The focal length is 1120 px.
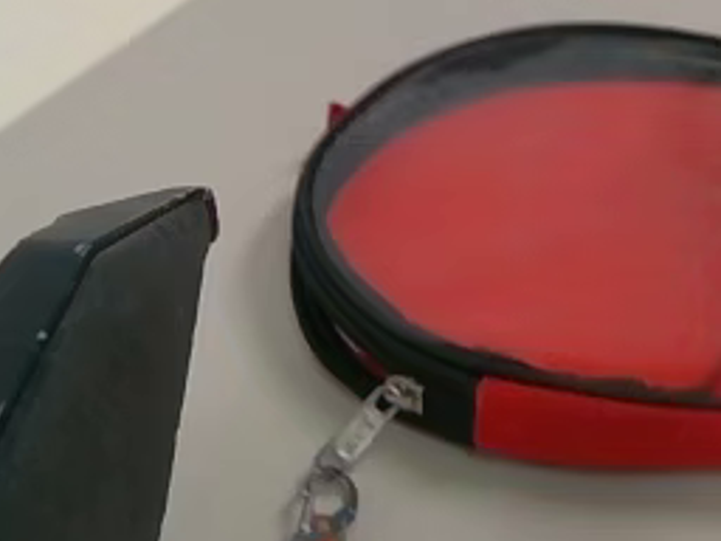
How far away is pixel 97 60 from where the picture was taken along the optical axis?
46.2cm

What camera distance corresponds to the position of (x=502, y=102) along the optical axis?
36.3 centimetres

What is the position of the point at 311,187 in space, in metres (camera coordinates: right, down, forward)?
(-0.014, -0.025, 0.332)

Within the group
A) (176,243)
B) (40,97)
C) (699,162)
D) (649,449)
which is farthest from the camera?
(40,97)

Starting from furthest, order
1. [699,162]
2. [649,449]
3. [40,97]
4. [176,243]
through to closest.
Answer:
[40,97] > [699,162] > [649,449] > [176,243]

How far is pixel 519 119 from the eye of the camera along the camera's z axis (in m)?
0.35

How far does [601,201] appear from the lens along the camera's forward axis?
319mm

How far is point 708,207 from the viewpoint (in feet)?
1.02

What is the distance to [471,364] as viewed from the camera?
10.13 inches

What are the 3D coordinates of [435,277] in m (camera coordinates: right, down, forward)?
(0.021, 0.002, 0.302)

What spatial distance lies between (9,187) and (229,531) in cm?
18.3

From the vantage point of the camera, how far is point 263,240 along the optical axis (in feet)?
1.13

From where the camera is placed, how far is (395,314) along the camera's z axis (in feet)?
0.93

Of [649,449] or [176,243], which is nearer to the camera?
[176,243]

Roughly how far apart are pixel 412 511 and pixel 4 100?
27.2 cm

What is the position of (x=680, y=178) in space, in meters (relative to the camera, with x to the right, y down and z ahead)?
(0.094, -0.027, 0.321)

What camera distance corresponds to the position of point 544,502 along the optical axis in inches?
9.91

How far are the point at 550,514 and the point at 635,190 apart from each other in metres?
0.11

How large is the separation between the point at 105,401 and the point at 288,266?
0.25 meters

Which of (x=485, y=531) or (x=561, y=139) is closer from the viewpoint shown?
(x=485, y=531)

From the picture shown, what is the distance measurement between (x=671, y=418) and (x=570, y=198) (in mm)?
98
